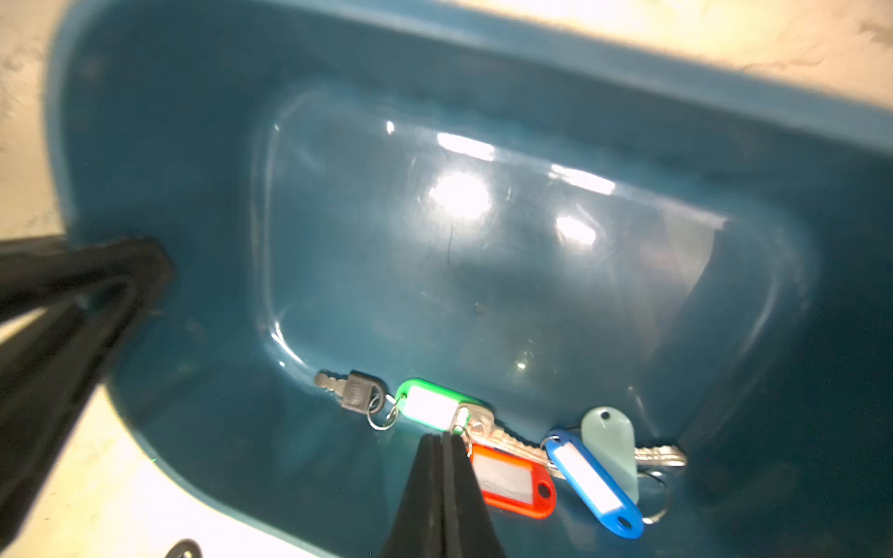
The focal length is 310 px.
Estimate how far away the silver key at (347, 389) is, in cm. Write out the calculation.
Real size ≈ 3.8 cm
Opposite edges: (314, 379), (384, 400)
Apparent size = √((384 - 314)² + (400 - 379)²) = 73 px
Distance = focal length · real size / apparent size = 310 · 3.8 / 73 = 16.1 cm
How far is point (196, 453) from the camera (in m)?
0.127
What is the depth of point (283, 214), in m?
0.142
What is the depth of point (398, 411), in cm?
16.3
